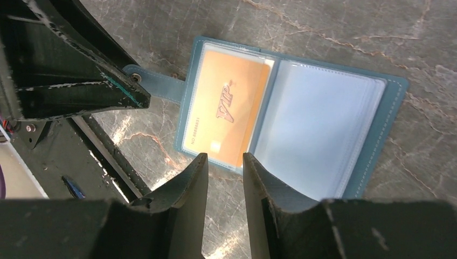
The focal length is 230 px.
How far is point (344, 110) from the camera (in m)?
0.156
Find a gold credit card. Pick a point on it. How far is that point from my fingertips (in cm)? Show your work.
Where the fingertips would meet: at (225, 157), depth ≈ 14.9 cm
Gold credit card: at (232, 77), depth ≈ 18.4 cm
Forward = object depth − fingertip depth = 18.4 − 14.9 = 3.5 cm
Right of the fingertips ≈ 0.5 cm
Down from the fingertips ≈ -5.9 cm
Total distance = √(forward² + right² + down²) = √(3.5² + 0.5² + (-5.9)²) = 6.9 cm
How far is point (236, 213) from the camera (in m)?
0.213
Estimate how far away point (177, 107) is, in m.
0.223
